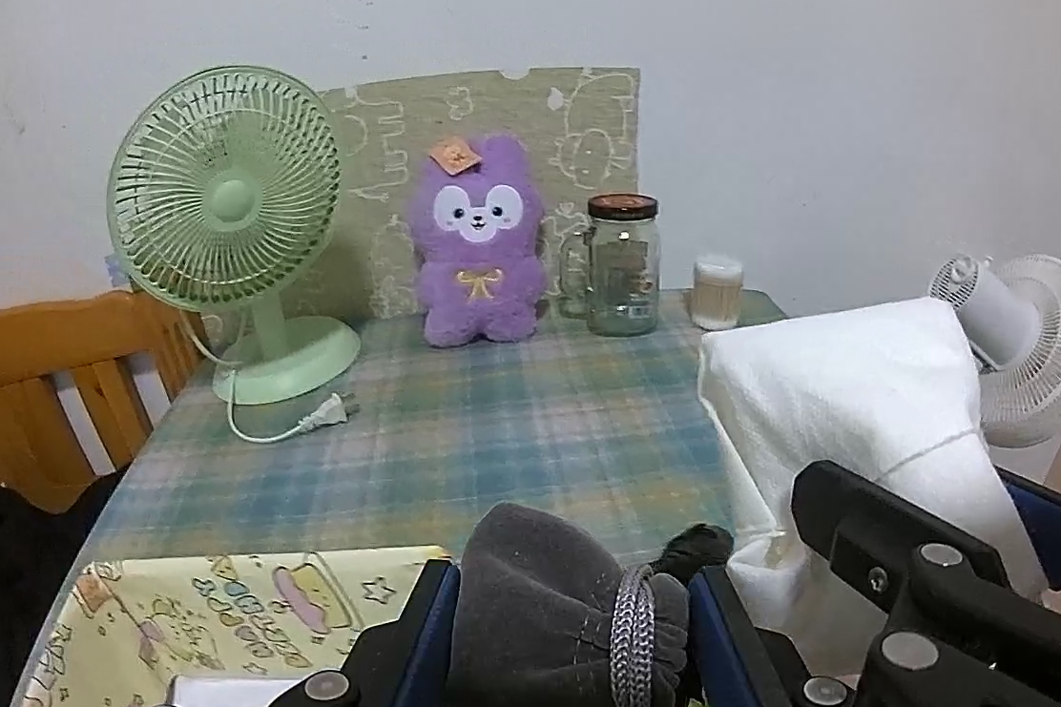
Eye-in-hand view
Seen from in front of a backlit sign showing this photo, does the purple plush toy appear to the left or right of the green fan? right
If you spun the picture half a turn, which of the green fan or the purple plush toy would sit higher in the frame? the purple plush toy
Which direction would be a mistaken instruction for sliding from the green fan over to the purple plush toy in this image, right or left? left
Ranking the objects by how close they appear to the image's bottom edge, closest first, does the purple plush toy rank above the green fan? yes
